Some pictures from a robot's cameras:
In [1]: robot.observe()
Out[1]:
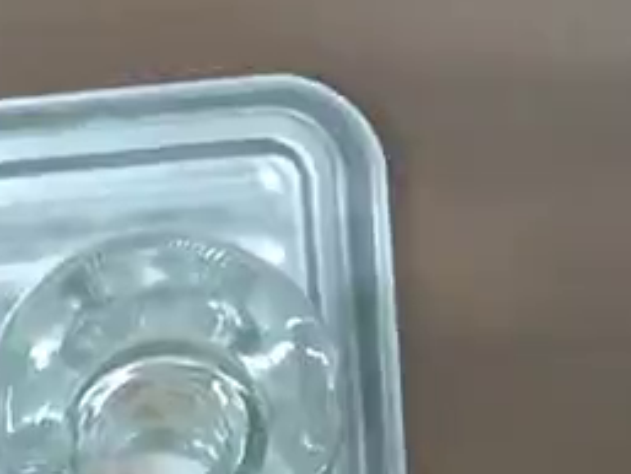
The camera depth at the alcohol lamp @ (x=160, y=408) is 0.168 meters.
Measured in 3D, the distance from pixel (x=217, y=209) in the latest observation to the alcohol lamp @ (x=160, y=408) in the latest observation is 0.085 meters.
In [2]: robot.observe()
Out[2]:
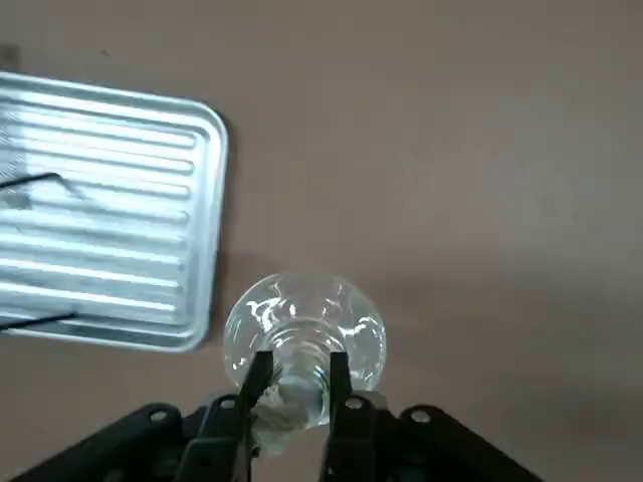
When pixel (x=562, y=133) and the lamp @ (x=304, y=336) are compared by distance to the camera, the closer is the lamp @ (x=304, y=336).
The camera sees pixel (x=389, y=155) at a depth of 0.312 meters.
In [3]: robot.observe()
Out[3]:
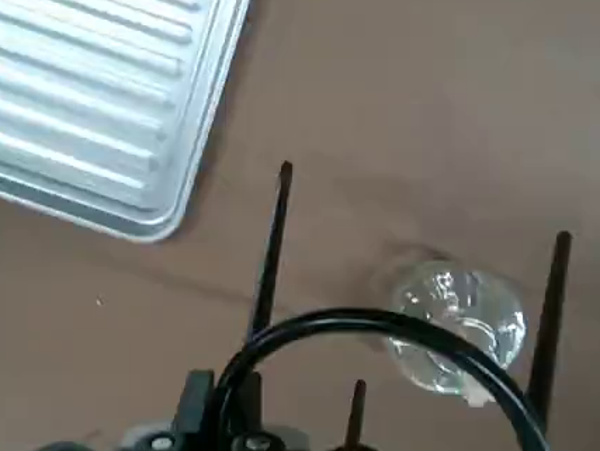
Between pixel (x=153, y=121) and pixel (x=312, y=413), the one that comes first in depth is pixel (x=153, y=121).
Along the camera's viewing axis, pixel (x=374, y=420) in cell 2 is 0.101 meters out.
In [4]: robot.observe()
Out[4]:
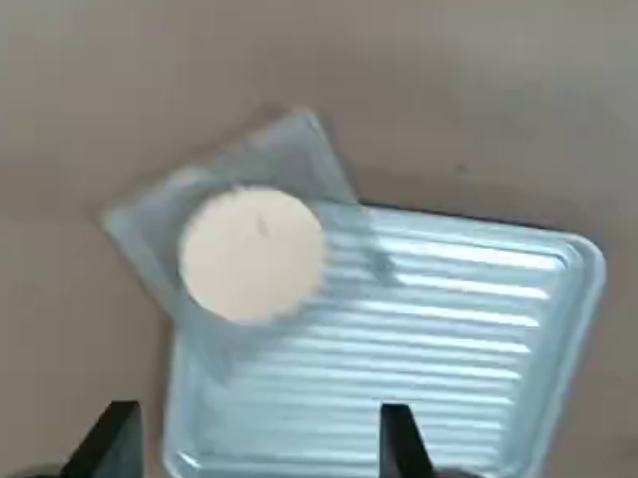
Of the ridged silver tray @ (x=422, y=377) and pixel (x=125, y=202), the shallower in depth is pixel (x=125, y=202).
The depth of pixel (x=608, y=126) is 0.381 meters.
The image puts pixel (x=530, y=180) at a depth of 0.384 meters.
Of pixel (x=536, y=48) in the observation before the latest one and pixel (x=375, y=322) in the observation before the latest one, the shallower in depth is pixel (x=375, y=322) in the observation before the latest one.
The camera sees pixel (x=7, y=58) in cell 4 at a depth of 0.309 meters.
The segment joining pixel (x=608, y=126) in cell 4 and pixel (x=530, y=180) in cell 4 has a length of 0.056 meters.
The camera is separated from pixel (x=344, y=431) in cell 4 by 0.418 meters.
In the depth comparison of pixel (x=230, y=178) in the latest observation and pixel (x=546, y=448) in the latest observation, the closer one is pixel (x=230, y=178) in the latest observation.
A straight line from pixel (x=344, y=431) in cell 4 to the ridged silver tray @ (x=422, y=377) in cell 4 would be 0.063 meters long.
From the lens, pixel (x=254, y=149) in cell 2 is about 0.308 meters away.
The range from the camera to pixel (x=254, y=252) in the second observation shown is 0.318 meters.
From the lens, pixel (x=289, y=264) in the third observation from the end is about 0.320 meters away.
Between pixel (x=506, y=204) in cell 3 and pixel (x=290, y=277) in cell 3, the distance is 0.141 meters.
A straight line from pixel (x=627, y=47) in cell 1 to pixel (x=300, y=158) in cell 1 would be 0.089 meters long.
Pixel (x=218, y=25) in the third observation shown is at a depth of 0.310 meters.
